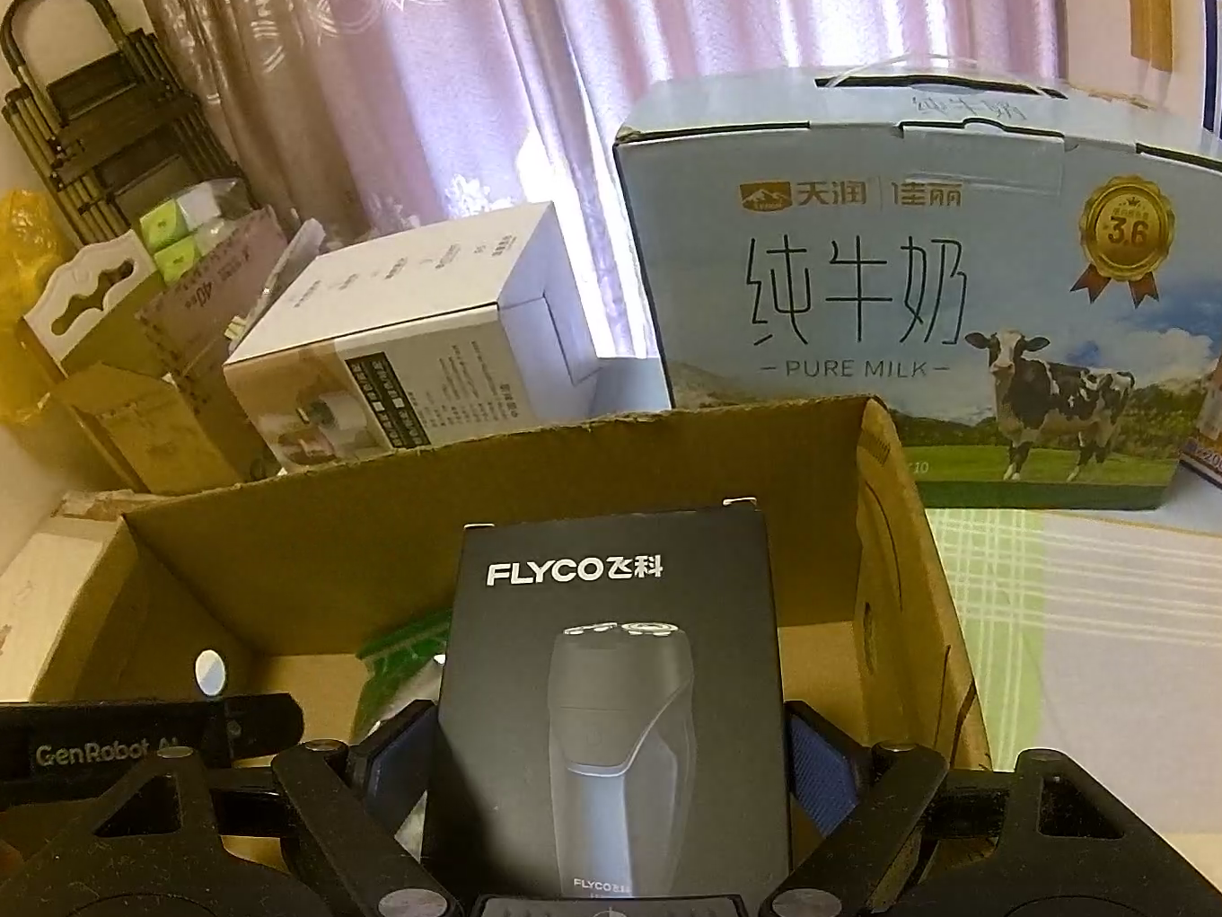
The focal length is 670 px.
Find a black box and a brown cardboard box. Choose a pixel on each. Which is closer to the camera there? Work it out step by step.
Black box: pixel (612, 743), depth ≈ 12.2 cm
Brown cardboard box: pixel (284, 572), depth ≈ 28.5 cm
Compare the depths: 12.2 < 28.5
Closer to the camera: black box
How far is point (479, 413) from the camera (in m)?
0.335
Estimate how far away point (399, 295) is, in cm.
31.9
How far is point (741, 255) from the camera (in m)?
0.237
